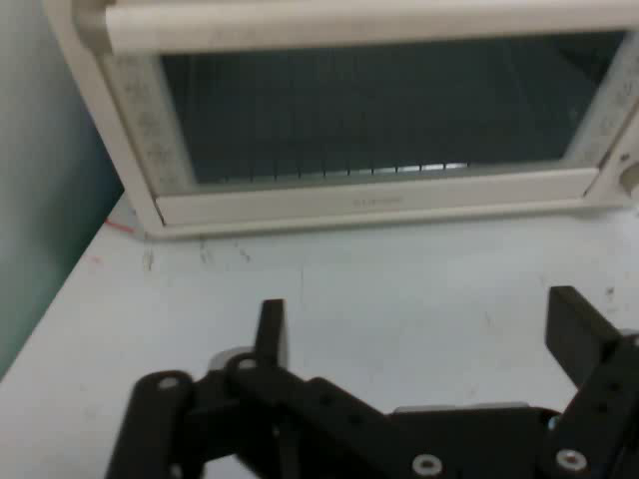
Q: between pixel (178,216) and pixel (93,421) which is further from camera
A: Pixel (178,216)
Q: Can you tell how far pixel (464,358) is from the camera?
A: About 47.9 cm
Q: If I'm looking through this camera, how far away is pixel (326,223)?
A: About 55.0 cm
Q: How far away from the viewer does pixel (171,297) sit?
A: About 52.8 cm
